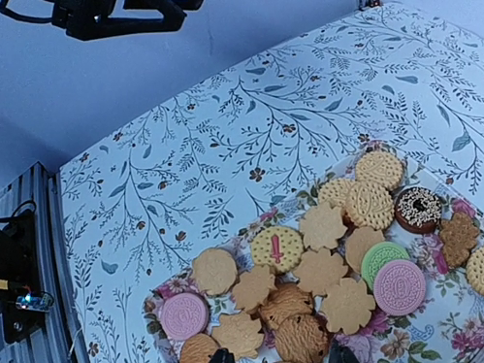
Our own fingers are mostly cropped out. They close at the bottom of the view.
Looking down the gripper's axis, how far ahead of the tips is the flowered tray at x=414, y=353?
approximately 8.1 cm
The flowered tray: does the gripper go up or down in its camera picture to point straight at it?
down
How far forward along the gripper's axis does the golden cookie at x=321, y=225 sit relative to the gripper's fingertips?
approximately 18.1 cm
